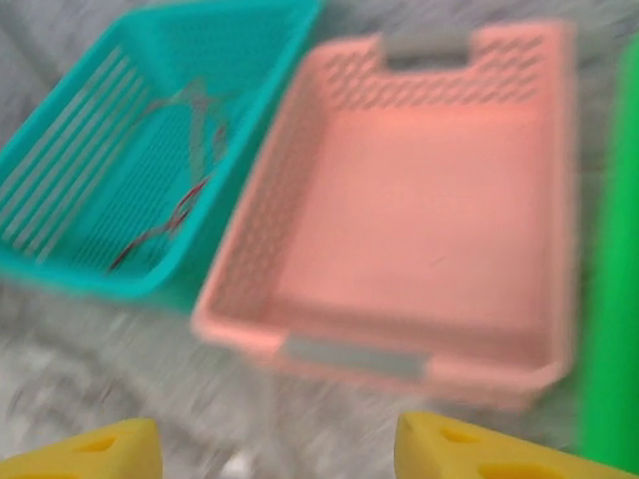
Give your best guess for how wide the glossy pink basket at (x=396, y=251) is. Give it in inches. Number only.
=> 8.3
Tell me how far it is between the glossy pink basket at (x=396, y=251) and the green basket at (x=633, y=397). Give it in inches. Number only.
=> 7.6
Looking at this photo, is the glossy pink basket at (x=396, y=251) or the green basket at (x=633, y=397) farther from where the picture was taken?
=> glossy pink basket
